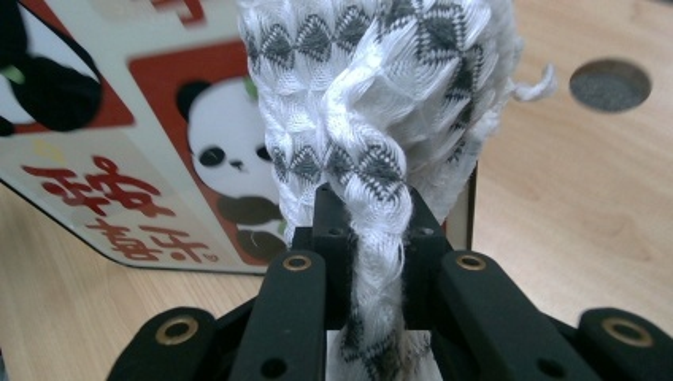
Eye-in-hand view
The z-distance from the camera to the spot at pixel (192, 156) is 178 mm.
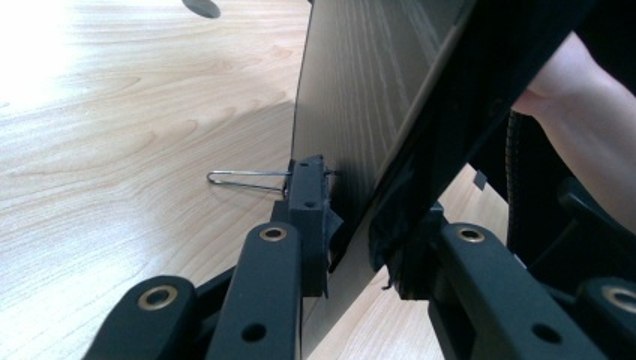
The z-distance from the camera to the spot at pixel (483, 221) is 464 mm.
